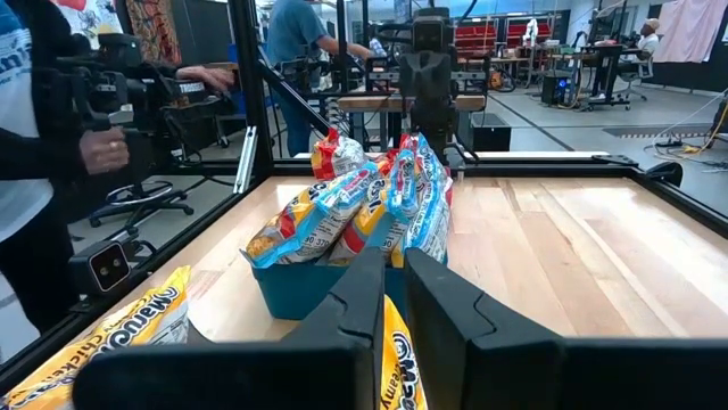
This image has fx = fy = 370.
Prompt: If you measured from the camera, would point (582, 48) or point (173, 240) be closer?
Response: point (173, 240)

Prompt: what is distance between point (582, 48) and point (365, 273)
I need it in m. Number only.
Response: 5.60

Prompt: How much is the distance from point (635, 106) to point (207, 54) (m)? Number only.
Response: 5.38

